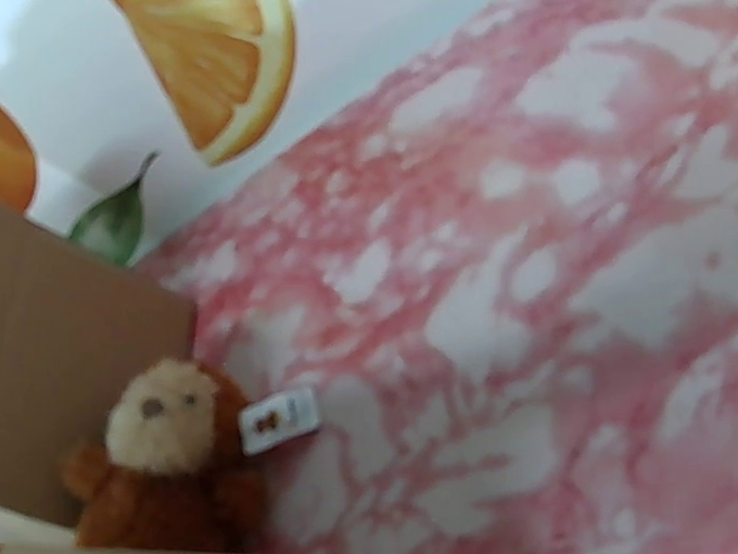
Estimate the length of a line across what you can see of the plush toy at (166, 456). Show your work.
True span ≈ 12.0 cm
Edges: (65, 456), (244, 456)
Apparent span = 244 - 65 = 179 px
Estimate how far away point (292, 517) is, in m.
0.434
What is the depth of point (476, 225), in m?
0.414
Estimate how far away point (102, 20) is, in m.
0.552
